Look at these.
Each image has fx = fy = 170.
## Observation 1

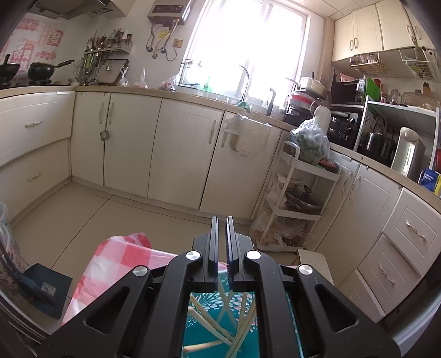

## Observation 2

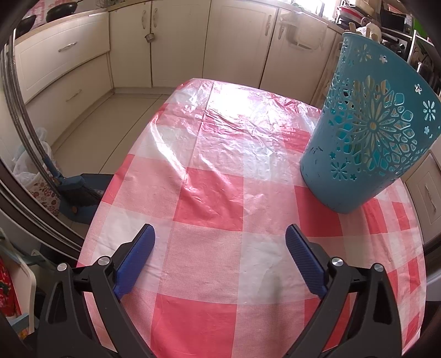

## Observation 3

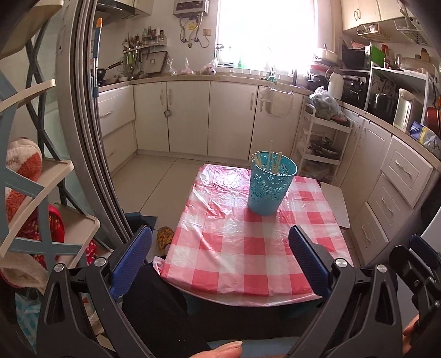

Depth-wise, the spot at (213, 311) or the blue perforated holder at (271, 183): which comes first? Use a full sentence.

Comparing the spot at (213, 311) with the blue perforated holder at (271, 183), the nearer to the camera is the blue perforated holder at (271, 183).

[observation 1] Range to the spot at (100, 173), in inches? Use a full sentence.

The camera sees the spot at (100, 173) at a depth of 40.2 inches.

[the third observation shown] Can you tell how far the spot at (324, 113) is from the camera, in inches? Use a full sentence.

The spot at (324, 113) lies at roughly 36.4 inches from the camera.

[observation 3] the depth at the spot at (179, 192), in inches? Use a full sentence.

In camera coordinates, the spot at (179, 192) has a depth of 48.7 inches.

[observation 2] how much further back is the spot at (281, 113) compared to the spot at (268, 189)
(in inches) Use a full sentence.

The spot at (281, 113) is more remote from the camera than the spot at (268, 189) by 3.9 inches.

